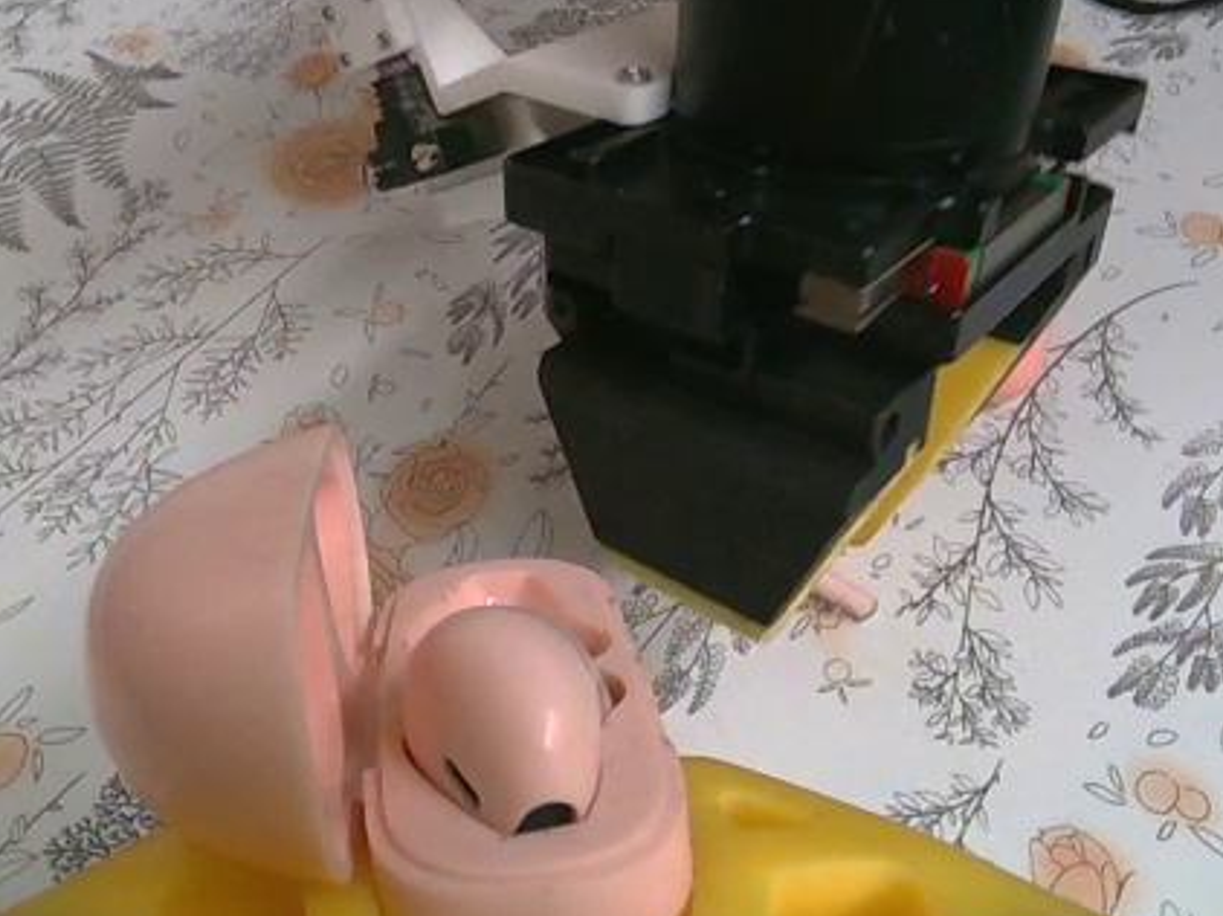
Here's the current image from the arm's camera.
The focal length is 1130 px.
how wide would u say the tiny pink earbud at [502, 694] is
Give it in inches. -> 0.5
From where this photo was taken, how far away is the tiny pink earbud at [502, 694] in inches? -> 2.6
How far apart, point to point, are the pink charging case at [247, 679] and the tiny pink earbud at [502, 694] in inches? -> 0.6
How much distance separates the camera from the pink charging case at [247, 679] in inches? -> 2.4
